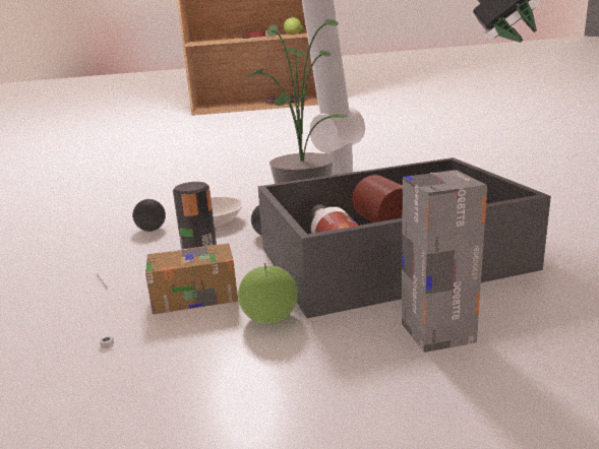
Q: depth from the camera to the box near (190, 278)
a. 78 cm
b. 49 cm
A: a. 78 cm
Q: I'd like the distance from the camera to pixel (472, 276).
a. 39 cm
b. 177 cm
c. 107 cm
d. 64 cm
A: d. 64 cm
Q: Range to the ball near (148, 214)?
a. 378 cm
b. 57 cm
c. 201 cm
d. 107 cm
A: d. 107 cm
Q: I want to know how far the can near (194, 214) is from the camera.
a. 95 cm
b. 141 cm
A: a. 95 cm
